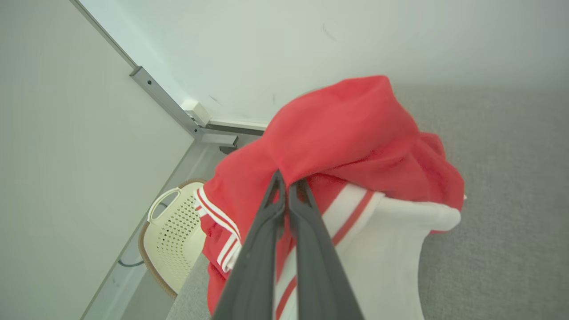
Could you figure out which of the metal rail located at (164, 100) and the spot at pixel (111, 35) is farther away? Answer in JSON.
Answer:
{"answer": "metal rail located at (164, 100)"}
Depth of the spot at pixel (130, 181) minus depth of the spot at pixel (66, 50) (inches)? No need to be exact. Answer in JSON.
Answer:
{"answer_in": 7}
How much more remote from the camera is the spot at pixel (229, 115) than the spot at pixel (430, 127) (inches)? No need to be exact. Answer in JSON.
Answer:
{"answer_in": 22}
What distance is the cream perforated basket located at (175, 236) from the camera at (inches)? No need to be exact. Answer in JSON.
Answer:
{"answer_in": 26}
